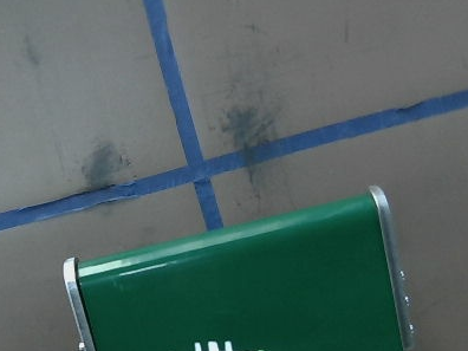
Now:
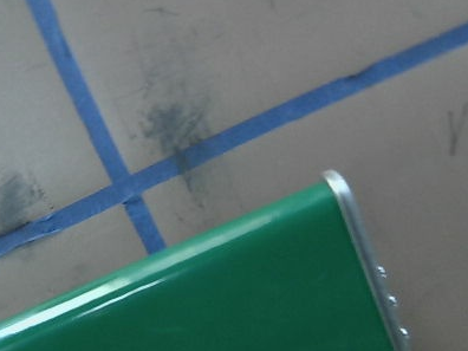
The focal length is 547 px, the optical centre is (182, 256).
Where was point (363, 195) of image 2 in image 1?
[396, 210]
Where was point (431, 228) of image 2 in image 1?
[447, 248]
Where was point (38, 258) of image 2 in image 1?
[115, 216]
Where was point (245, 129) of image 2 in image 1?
[306, 138]
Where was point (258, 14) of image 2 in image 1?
[334, 44]
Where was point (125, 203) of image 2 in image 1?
[196, 183]
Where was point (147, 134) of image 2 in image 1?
[224, 128]
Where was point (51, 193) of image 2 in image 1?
[136, 164]
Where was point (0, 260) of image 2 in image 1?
[83, 212]
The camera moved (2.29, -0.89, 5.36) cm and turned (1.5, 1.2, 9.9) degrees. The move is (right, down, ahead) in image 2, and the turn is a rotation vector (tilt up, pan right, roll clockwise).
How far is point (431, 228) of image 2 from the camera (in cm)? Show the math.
Same point in image 1: (447, 248)
Lens distortion: small
Without the rotation = (447, 248) rotated by (-1.5, -1.2, -9.9) degrees = (429, 218)
Parallax in y = 218 - 228 = -10 px
Pixels from centre = 218 - 256 = -38 px
Depth = (focal length · move down - pixels from centre · move ahead) / parallax = (547 · (-0.89) - (-38) · 5.36) / (-10) = (-486.83 - (-203.68)) / (-10) = -283.15 / (-10) = 28.3 cm
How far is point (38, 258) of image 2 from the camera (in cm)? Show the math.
Same point in image 1: (115, 216)
Lens distortion: small
Without the rotation = (115, 216) rotated by (-1.5, -1.2, -9.9) degrees = (99, 243)
Parallax in x = 99 - 38 = 61 px
Pixels from centre = 99 - 182 = -83 px
Depth = (focal length · move right - pixels from centre · move ahead) / parallax = (547 · 2.29 - (-83) · 5.36) / 61 = (1252.63 - (-444.88)) / 61 = 1697.51 / 61 = 27.8 cm
